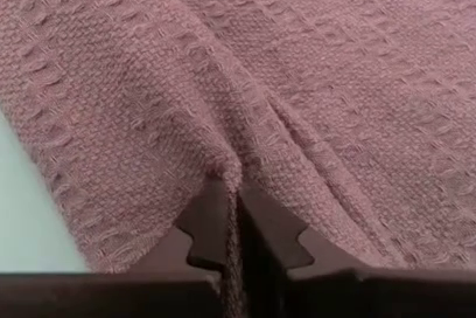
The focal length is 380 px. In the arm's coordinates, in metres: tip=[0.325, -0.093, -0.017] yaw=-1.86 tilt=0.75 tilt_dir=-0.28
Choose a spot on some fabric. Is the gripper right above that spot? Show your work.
Fabric: pixel (315, 57)
Where the gripper would land: (221, 203)
Error right in the image ~ 0.039 m
Error up in the image ~ 0.056 m
Image right, in the arm's axes = (cos(yaw), sin(yaw)) = (cos(-1.86), sin(-1.86)) = (-0.285, -0.958)
Image up, in the arm's axes = (-sin(yaw), cos(yaw)) = (0.958, -0.285)
Move = error right * image right + error up * image up = 0.039 * (-0.285, -0.958) + 0.056 * (0.958, -0.285) = (0.043, -0.053) m
Goal = tip + move = (0.325, -0.093) + (0.043, -0.053) = (0.368, -0.146) m
Distance to move = sqrt(0.043**2 + (-0.053)**2) = 0.068 m
Lined up (within 0.02 m)? 0.068 >= 0.02, so no
